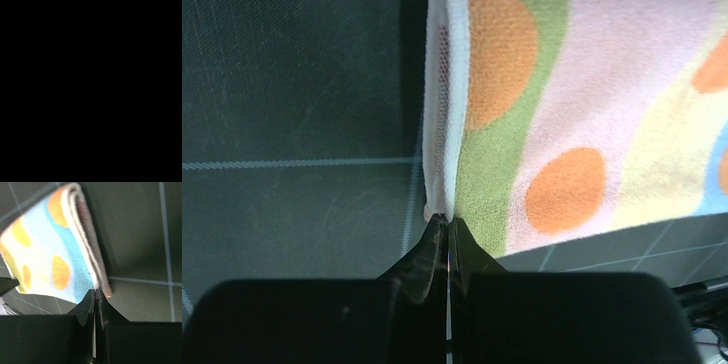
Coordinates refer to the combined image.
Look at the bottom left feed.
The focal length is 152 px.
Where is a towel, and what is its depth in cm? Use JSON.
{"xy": [47, 255], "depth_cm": 20.0}
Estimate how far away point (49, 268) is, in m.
0.21
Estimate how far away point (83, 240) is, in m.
0.15
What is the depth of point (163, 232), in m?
0.11
